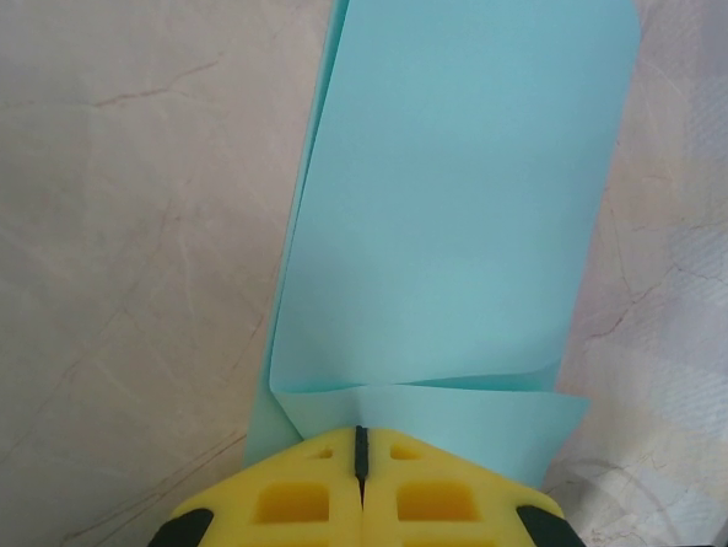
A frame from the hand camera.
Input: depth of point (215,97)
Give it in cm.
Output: About 6.6 centimeters.
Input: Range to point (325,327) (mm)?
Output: About 85 millimeters.
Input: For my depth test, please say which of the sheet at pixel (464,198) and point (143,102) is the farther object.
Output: The sheet at pixel (464,198).
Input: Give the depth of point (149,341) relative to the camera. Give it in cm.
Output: About 6.6 centimeters.
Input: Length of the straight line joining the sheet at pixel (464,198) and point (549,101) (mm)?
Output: About 36 millimeters.
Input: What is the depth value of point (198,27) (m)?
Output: About 0.063 meters.
